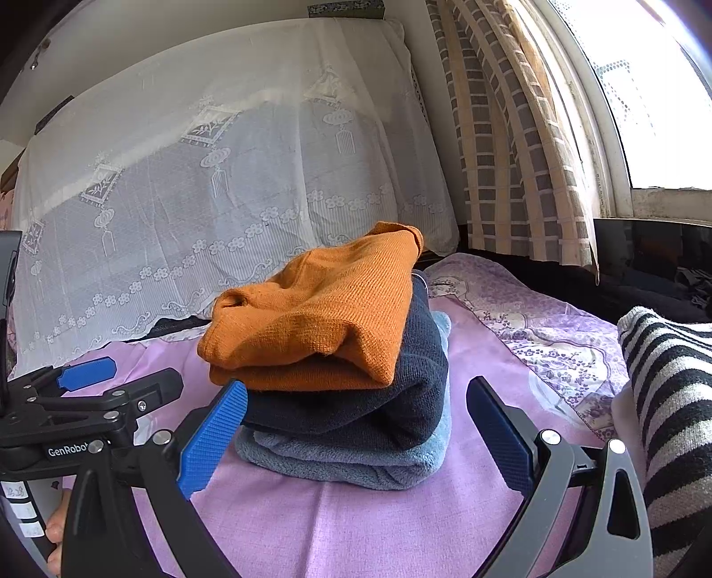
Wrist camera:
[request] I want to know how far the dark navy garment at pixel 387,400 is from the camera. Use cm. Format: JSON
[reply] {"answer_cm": 14.4}
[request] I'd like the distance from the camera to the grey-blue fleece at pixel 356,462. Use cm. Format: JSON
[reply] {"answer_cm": 16.9}
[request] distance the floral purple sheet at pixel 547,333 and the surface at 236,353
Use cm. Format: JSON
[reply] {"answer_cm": 39.4}
